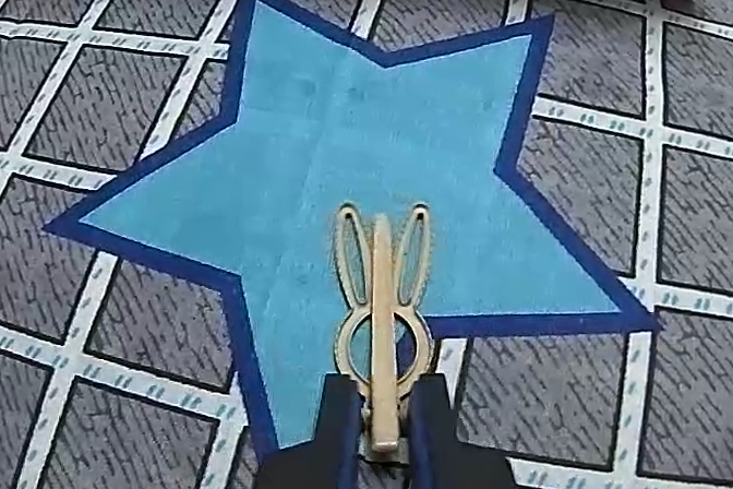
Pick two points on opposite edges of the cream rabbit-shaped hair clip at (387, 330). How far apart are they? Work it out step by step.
Physical size: about 1.8 cm
Opposite edges: (338, 331), (427, 330)
Size in the image = sqrt((427 - 338)^2 + (331 - 330)^2) = 89 px
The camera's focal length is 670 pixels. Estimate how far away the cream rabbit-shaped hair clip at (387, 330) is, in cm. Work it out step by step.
Distance from the camera = focal length * physical size / size in the image = 670 * 1.8 / 89 = 13.6 cm
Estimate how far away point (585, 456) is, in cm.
12.3
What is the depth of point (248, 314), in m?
0.137
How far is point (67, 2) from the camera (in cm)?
17.7
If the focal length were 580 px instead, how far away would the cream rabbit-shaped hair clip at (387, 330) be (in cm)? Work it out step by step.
Distance from the camera = focal length * physical size / size in the image = 580 * 1.8 / 89 = 11.7 cm
